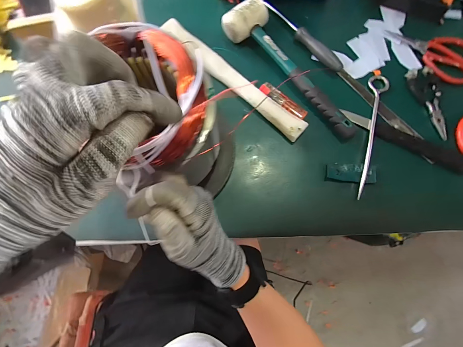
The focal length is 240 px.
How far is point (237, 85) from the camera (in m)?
0.382
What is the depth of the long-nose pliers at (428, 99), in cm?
38.8
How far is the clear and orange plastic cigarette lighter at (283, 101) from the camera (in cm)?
39.0
